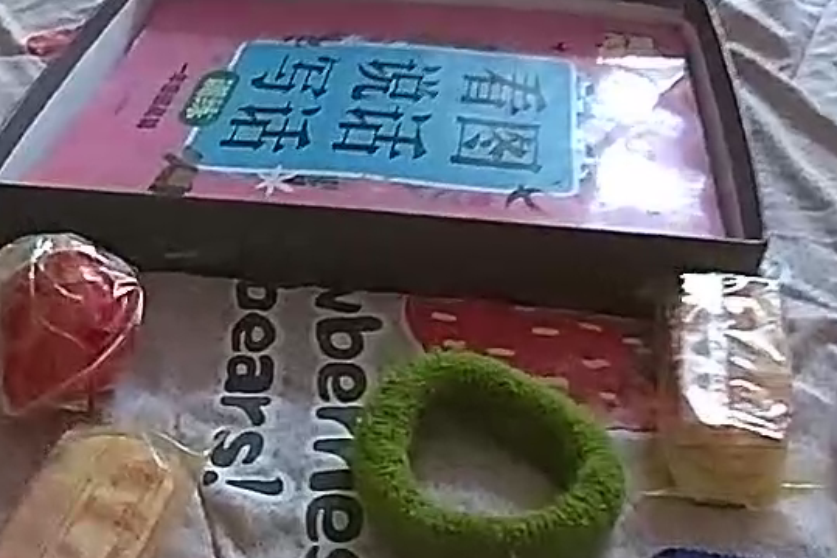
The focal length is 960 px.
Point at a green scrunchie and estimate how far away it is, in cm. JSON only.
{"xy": [524, 414], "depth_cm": 28.1}
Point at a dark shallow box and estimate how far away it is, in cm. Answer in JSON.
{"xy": [101, 154], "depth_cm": 41.2}
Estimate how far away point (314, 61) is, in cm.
46.8
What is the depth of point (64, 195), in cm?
35.0
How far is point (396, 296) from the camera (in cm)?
34.9
